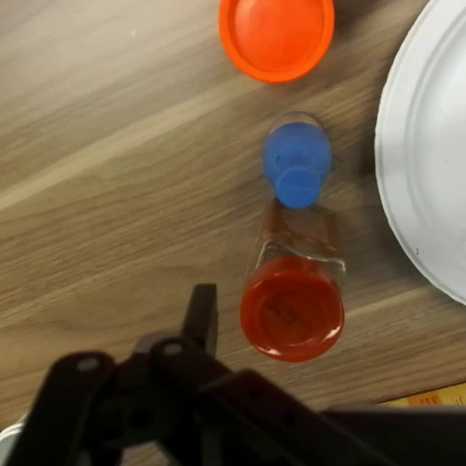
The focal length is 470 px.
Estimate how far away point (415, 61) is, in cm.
23.9
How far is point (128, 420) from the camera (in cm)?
11.2
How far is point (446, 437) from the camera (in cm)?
8.9
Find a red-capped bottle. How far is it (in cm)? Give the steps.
Pixel: (292, 298)
Endpoints: (249, 275), (340, 289)
Apparent span = √((340 − 249)² + (289 − 275)²) = 92 px
Physical span ≈ 3.8 cm
Depth = focal length × physical span ÷ apparent span = 470 × 3.8 ÷ 92 = 19.4 cm
